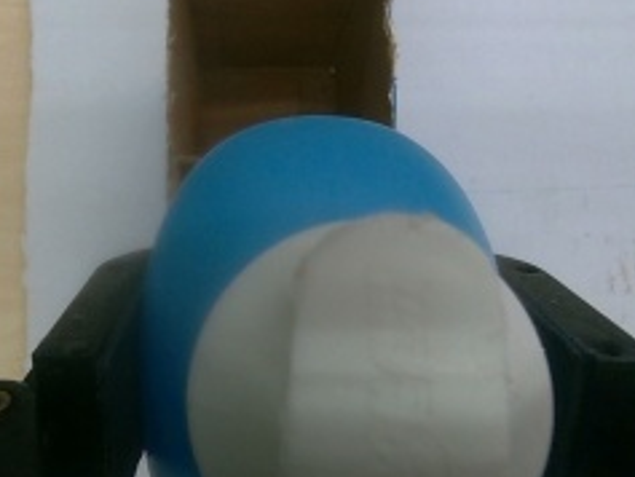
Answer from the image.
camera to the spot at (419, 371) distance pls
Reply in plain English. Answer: The depth of the spot at (419, 371) is 6.0 cm.
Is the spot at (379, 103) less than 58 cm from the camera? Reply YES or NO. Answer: YES
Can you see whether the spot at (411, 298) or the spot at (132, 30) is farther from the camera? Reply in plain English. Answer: In terms of distance to the camera, between the spot at (411, 298) and the spot at (132, 30) the larger belongs to the spot at (132, 30).
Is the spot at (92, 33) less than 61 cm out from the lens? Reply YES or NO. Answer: YES
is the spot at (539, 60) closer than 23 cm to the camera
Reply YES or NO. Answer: NO
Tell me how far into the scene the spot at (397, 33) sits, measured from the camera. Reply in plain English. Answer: The distance from the camera to the spot at (397, 33) is 41.4 cm.
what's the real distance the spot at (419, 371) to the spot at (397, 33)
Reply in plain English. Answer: The estimated distance from the spot at (397, 33) to the spot at (419, 371) is 38.9 cm.
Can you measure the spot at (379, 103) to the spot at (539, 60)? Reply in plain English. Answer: Straight-line distance, the spot at (379, 103) to the spot at (539, 60): 20.9 cm.
